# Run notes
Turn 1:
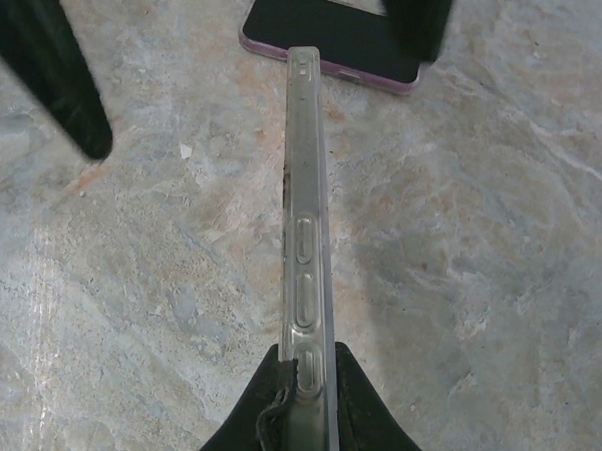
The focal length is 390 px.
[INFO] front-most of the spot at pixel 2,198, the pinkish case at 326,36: the spot at pixel 2,198
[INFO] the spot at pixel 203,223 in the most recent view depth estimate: 0.263 m
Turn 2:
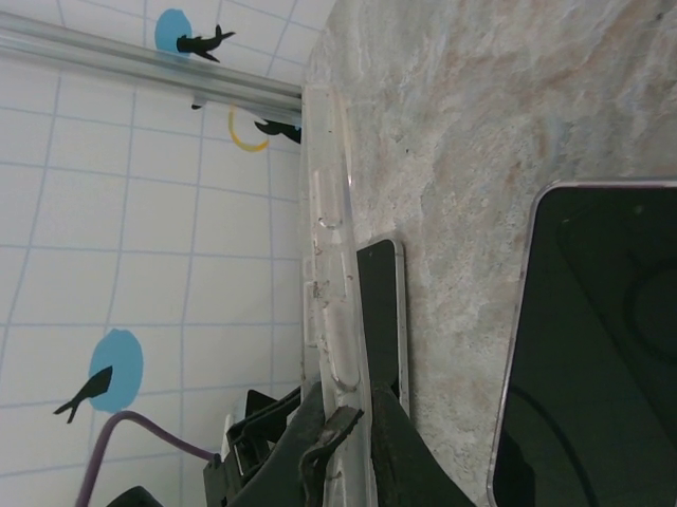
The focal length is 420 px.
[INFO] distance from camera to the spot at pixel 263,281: 0.521 m
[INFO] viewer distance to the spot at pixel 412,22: 0.304 m
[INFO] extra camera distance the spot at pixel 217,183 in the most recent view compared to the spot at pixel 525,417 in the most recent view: 0.363 m
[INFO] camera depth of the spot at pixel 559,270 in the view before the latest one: 0.292 m
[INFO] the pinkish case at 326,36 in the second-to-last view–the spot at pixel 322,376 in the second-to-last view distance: 0.309 m
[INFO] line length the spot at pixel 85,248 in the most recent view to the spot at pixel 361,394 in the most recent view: 0.461 m
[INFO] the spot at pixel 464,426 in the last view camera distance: 0.221 m
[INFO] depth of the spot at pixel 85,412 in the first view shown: 0.217 m
